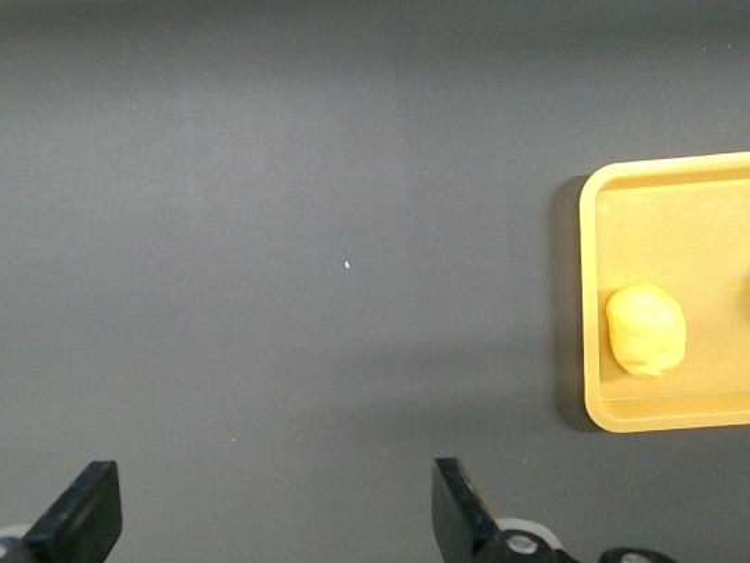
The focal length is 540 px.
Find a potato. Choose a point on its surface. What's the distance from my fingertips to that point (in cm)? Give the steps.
Where the fingertips would meet: at (277, 495), depth ≈ 16.4 cm
Potato: at (645, 329), depth ≈ 48.8 cm
Forward = object depth - fingertip depth = 48.8 - 16.4 = 32.4 cm
Right of the fingertips ≈ 31.7 cm
Down from the fingertips ≈ -2.8 cm
Distance = √(forward² + right² + down²) = √(32.4² + 31.7² + (-2.8)²) = 45.4 cm
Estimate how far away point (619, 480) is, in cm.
55.9
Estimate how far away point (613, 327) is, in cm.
50.7
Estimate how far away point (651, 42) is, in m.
0.514
